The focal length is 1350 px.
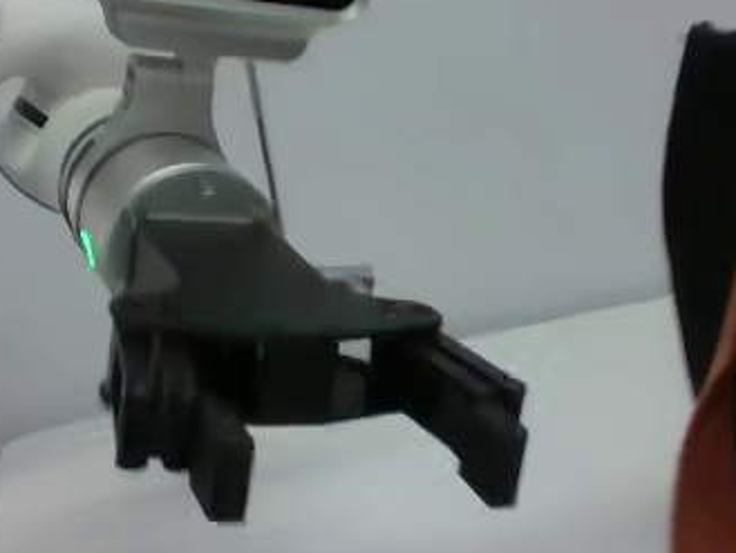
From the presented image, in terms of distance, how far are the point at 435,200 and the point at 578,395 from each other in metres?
0.193

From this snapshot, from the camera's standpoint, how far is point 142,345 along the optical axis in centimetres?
36.8

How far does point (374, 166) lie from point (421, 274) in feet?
0.245

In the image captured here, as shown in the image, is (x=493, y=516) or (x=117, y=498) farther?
(x=117, y=498)

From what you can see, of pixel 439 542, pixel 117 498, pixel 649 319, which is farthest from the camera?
pixel 649 319

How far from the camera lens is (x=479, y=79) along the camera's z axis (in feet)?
2.735

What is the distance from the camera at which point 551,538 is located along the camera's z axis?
1.736ft

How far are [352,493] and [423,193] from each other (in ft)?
0.911

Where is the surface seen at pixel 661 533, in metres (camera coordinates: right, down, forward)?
(0.110, 0.097, 0.518)

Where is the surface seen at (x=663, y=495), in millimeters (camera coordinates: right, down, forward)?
(119, 88, 551)

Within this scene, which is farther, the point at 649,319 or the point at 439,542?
the point at 649,319

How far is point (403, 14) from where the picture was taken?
2.687ft

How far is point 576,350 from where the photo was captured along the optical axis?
2.555 feet

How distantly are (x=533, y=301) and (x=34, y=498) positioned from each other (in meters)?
0.341

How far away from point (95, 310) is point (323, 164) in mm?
163

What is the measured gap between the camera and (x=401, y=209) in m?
0.841

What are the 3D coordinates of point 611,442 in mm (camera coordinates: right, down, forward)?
(111, 75, 622)

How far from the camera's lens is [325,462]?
0.658 m

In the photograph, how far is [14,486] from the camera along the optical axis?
699 mm

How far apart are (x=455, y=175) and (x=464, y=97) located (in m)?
0.049

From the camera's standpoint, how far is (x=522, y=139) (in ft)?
2.772

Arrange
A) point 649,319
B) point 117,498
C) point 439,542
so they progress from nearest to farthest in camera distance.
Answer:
point 439,542, point 117,498, point 649,319
